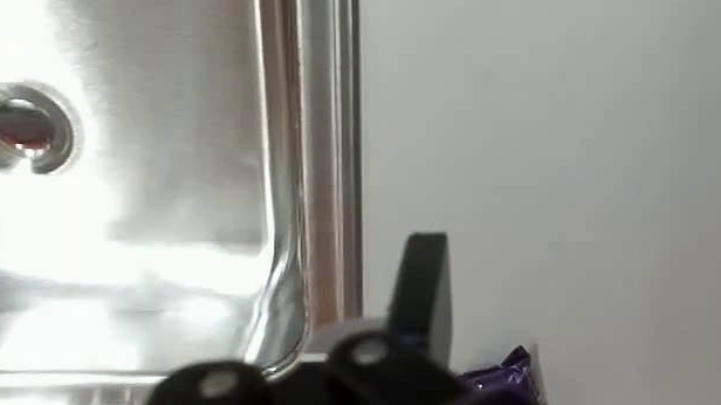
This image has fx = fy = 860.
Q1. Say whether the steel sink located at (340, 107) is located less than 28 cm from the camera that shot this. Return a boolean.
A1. False

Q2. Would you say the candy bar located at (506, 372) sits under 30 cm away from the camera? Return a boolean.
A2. False

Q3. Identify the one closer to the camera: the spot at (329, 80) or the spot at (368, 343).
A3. The spot at (368, 343)

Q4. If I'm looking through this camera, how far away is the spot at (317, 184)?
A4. 49.9 cm

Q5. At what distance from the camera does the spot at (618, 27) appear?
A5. 43.6 cm

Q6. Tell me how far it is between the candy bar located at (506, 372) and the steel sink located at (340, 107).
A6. 20.0 cm

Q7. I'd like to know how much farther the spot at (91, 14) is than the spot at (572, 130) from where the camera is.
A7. 11.0 cm

